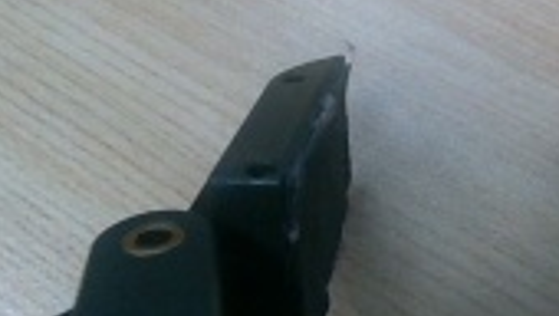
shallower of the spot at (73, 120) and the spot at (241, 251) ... The spot at (241, 251).
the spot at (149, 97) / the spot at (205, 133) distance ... 13 mm.
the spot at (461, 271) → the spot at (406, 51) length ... 41 mm.
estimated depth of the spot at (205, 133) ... 127 mm.
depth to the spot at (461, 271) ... 108 mm.
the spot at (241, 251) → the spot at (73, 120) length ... 67 mm.
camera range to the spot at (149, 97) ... 133 mm.
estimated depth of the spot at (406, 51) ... 126 mm.
